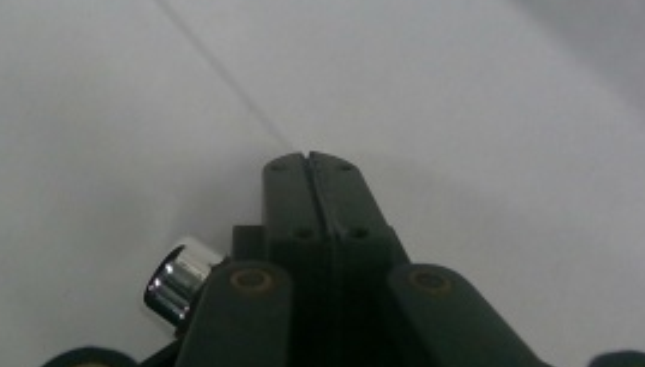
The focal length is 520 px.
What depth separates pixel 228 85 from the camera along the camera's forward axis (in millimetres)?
120

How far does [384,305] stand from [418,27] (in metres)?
0.074

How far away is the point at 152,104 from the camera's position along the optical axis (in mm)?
119

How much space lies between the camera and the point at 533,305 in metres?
0.119

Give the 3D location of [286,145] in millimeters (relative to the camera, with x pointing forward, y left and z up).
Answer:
(119, 9, 9)

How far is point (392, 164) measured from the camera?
0.120 m

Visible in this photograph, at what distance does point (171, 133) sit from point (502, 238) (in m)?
0.078

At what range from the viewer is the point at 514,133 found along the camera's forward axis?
0.400 ft

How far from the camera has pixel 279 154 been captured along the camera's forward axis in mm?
119

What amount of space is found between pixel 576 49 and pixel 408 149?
44 mm

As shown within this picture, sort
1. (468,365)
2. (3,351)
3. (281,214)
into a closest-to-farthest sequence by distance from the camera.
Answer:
(468,365), (281,214), (3,351)

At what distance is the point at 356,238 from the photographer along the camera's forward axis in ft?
0.256

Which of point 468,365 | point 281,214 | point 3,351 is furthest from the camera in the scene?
point 3,351

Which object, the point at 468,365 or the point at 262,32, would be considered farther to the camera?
the point at 262,32

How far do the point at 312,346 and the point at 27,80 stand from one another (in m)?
0.094

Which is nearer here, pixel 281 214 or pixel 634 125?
pixel 281 214

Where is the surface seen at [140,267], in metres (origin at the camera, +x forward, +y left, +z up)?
(0.115, 0.042, -0.019)

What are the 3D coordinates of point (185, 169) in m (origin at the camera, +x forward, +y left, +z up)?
(0.118, 0.032, 0.003)

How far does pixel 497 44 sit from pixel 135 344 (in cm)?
10.7

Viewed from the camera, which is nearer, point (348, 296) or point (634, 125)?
point (348, 296)

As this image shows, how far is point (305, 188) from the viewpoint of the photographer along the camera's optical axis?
0.089 m

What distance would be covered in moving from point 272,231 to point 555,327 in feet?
0.241

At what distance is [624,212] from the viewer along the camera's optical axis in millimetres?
121
